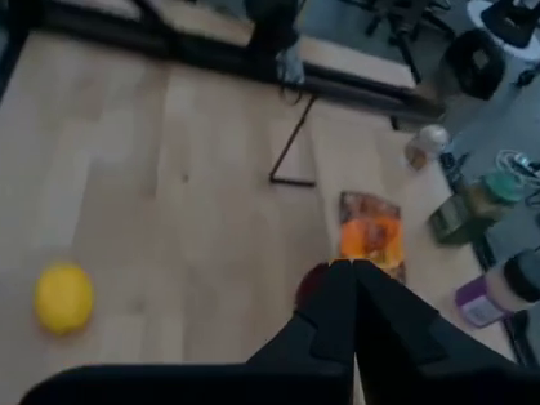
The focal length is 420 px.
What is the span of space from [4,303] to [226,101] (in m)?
0.427

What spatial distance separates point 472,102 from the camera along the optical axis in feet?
2.213

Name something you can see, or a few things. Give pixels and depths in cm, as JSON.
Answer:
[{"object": "packet", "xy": [370, 234], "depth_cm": 44.2}, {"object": "purple jar", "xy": [501, 289], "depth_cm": 36.1}]

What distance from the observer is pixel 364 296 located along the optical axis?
8.1 centimetres

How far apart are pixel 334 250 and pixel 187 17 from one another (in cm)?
59.1

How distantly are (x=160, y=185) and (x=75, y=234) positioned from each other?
12.3 cm

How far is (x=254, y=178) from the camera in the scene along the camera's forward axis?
0.641 meters

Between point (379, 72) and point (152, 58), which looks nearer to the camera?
point (152, 58)

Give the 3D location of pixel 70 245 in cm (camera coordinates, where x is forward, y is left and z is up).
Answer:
(50.8, 22.9, -5.0)

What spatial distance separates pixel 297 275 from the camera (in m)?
0.570

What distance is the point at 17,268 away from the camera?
47.7 cm

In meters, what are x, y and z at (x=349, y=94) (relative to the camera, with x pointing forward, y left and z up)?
(0.812, -0.158, 0.211)

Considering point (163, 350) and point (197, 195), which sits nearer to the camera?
point (163, 350)

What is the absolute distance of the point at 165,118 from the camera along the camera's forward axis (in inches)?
25.90

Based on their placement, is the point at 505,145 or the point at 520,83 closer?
the point at 505,145

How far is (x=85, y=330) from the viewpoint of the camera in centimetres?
46.1

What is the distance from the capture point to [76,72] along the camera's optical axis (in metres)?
0.657

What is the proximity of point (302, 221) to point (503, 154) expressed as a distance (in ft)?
7.245
